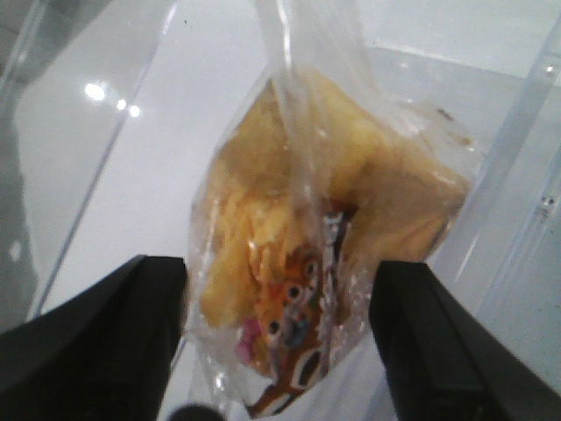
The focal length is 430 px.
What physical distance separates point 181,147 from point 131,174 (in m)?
0.07

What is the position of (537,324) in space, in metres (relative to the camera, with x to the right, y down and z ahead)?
(0.129, 0.067, 0.218)

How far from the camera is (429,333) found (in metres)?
0.08

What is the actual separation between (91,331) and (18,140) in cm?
57.2

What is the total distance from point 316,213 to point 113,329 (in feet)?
0.16

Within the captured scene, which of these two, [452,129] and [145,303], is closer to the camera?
[145,303]

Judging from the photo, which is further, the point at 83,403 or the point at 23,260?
the point at 23,260

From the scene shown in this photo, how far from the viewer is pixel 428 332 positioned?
0.277 ft

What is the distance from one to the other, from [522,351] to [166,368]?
19.7 cm

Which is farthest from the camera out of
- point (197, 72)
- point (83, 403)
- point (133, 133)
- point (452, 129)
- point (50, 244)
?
point (50, 244)

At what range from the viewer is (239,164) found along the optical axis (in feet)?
0.34

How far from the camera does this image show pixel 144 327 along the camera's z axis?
8.5 centimetres

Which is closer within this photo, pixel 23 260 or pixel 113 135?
pixel 113 135

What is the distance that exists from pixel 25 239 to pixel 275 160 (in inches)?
19.30

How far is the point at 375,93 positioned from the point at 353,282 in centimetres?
20.8

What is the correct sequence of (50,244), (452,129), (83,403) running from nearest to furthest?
1. (83,403)
2. (452,129)
3. (50,244)

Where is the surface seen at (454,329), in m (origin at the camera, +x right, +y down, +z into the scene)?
(0.034, 0.027, 0.085)

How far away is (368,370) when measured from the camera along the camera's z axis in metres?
0.25

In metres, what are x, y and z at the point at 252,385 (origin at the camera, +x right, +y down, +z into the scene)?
(-0.007, 0.045, 0.100)

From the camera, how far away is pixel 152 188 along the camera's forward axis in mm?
398

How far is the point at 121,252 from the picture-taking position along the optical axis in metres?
0.40

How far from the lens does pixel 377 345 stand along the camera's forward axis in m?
0.11

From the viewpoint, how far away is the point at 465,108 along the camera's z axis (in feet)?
0.86
